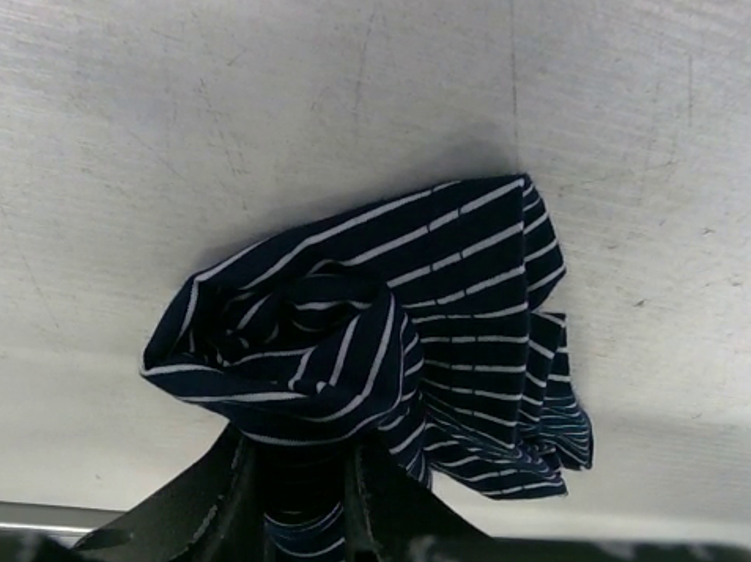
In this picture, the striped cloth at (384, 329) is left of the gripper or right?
The answer is right.
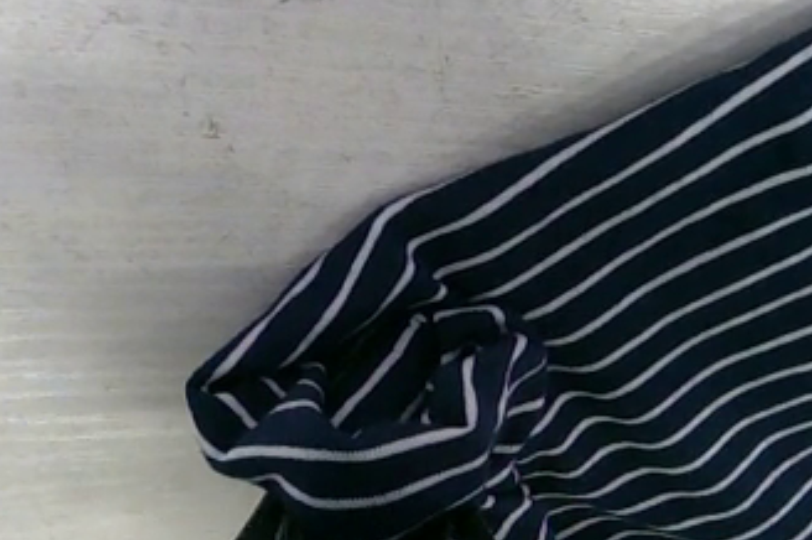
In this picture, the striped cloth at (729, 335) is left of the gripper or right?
The answer is right.
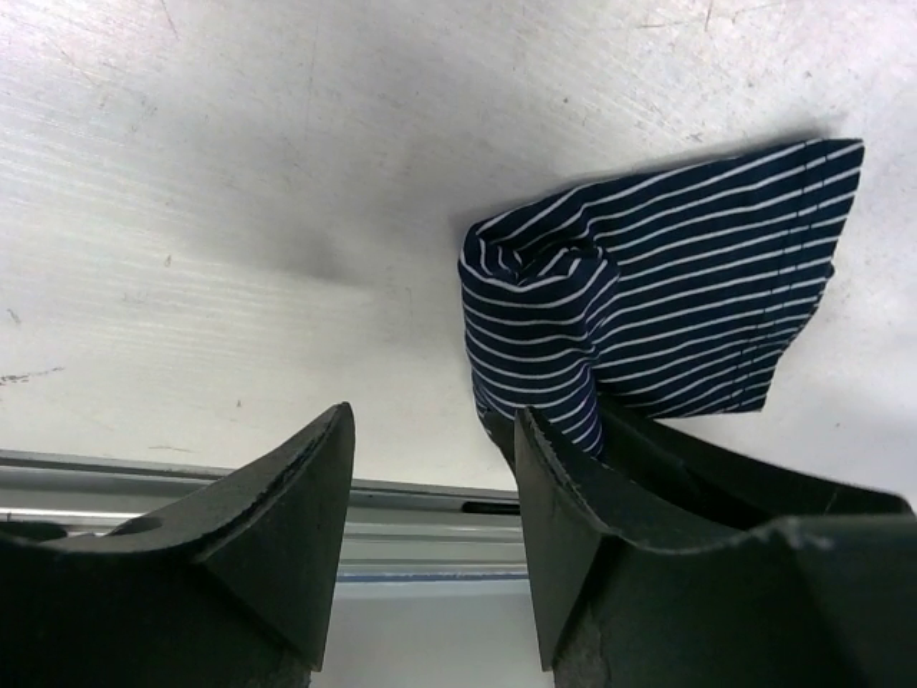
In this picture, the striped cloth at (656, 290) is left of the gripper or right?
The answer is right.
